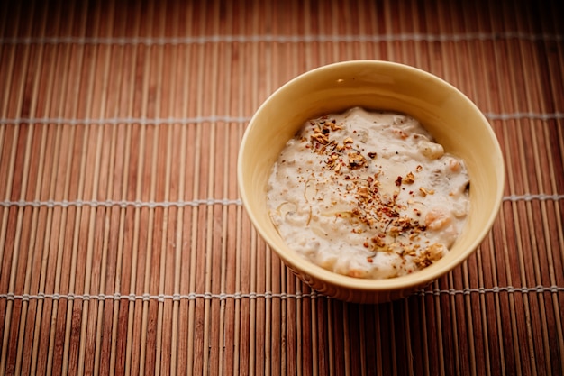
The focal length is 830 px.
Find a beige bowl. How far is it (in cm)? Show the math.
Pixel: (378, 96)
Edges: (241, 147), (503, 169)
Apparent size = sqrt((503 - 241)**2 + (169 - 147)**2) = 263 px
Real size ~ 13.7 cm
Distance from the camera = focal length * real size / apparent size = 830 * 13.7 / 263 = 43.2 cm
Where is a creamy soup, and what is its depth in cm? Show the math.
Pixel: (368, 194)
Edges: (269, 179), (468, 208)
Apparent size = sqrt((468 - 269)**2 + (208 - 179)**2) = 201 px
Real size ~ 10.3 cm
Distance from the camera = focal length * real size / apparent size = 830 * 10.3 / 201 = 42.5 cm
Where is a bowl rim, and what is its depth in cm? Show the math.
Pixel: (358, 281)
Edges: (248, 126), (475, 251)
Apparent size = sqrt((475 - 248)**2 + (251 - 126)**2) = 259 px
Real size ~ 12.1 cm
Distance from the camera = focal length * real size / apparent size = 830 * 12.1 / 259 = 38.8 cm
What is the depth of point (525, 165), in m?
0.489
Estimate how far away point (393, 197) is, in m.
0.427
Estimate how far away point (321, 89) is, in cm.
44.5
